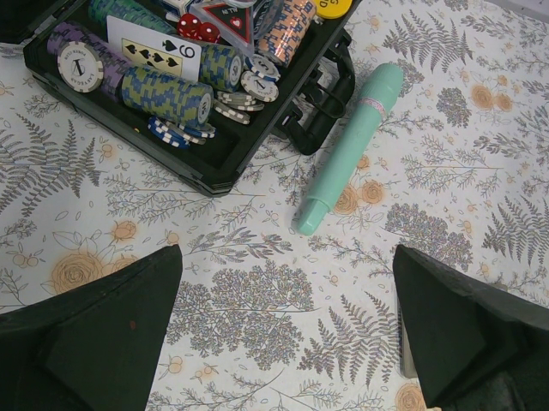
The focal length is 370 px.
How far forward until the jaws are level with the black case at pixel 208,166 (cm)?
16.2 cm
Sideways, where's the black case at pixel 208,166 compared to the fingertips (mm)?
left: 76 mm
